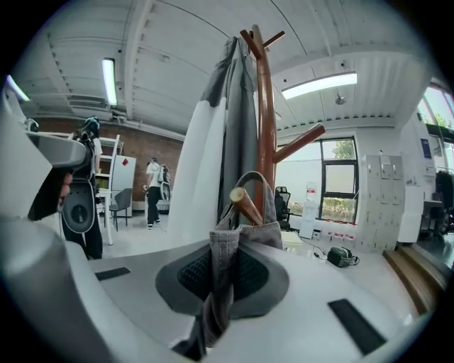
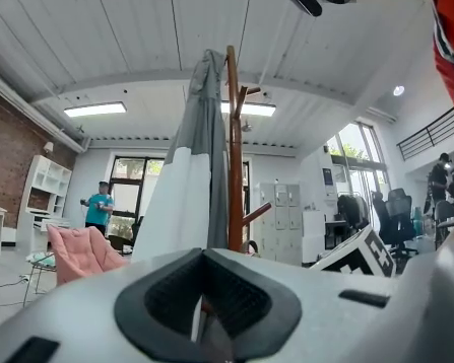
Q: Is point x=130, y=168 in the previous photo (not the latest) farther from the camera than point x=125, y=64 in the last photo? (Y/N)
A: Y.
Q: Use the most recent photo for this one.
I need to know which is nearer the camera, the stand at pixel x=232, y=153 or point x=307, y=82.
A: stand at pixel x=232, y=153
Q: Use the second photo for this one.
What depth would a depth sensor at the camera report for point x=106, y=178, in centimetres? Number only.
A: 324.2
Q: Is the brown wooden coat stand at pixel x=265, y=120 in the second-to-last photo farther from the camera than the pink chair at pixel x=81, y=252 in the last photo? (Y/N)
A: N.
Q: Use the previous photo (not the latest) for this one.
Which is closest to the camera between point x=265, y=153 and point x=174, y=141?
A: point x=265, y=153
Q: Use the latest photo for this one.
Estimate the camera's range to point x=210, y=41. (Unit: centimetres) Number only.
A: 143.0
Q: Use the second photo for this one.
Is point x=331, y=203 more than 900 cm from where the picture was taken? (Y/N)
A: N.
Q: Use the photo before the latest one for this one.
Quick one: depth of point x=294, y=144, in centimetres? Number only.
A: 14.1
